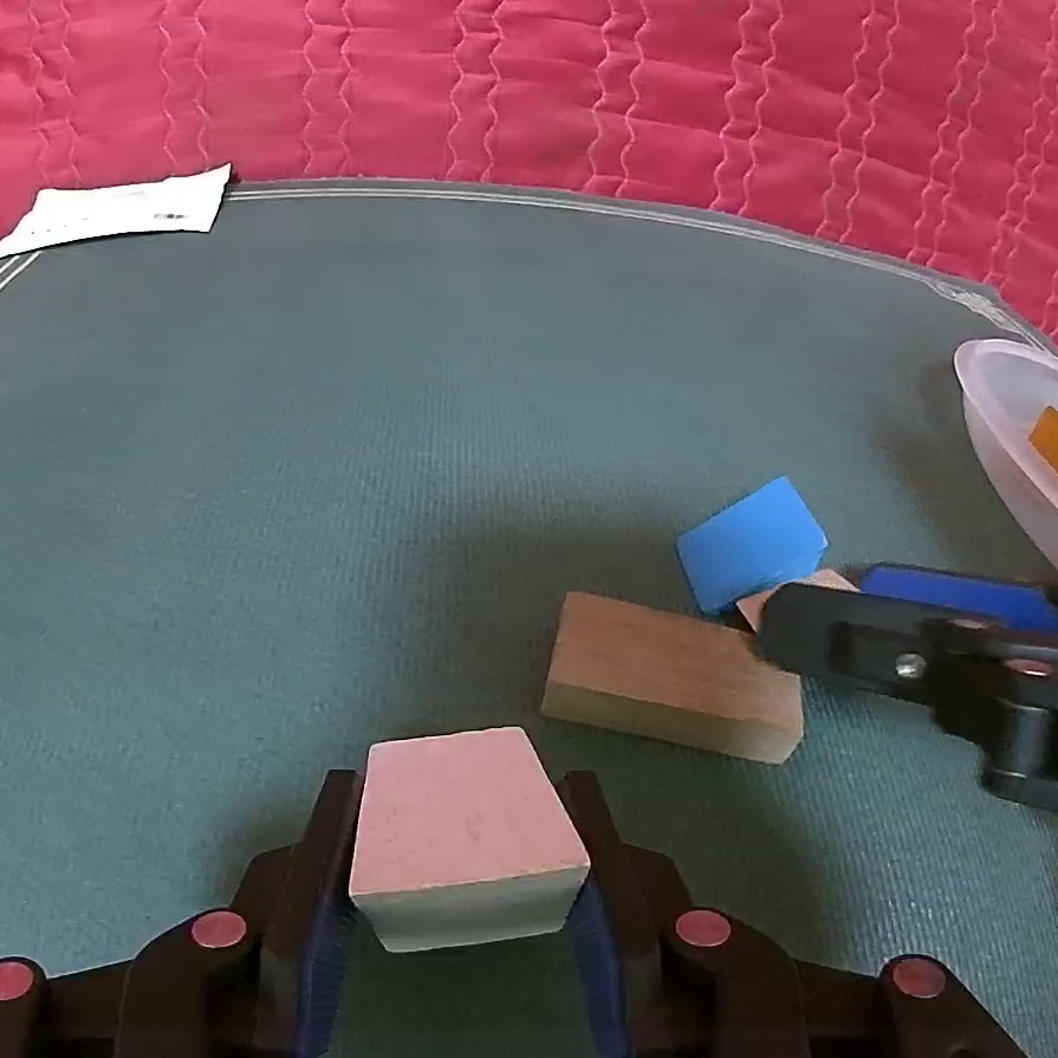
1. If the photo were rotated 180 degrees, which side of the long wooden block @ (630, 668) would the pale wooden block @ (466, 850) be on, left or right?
right
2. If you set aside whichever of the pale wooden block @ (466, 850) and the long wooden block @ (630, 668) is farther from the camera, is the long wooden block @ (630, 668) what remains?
no
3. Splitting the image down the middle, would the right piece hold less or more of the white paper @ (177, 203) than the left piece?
less
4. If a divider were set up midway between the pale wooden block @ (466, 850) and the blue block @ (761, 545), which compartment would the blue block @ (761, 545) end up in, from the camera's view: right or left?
right
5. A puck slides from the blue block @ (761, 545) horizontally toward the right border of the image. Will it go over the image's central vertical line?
no
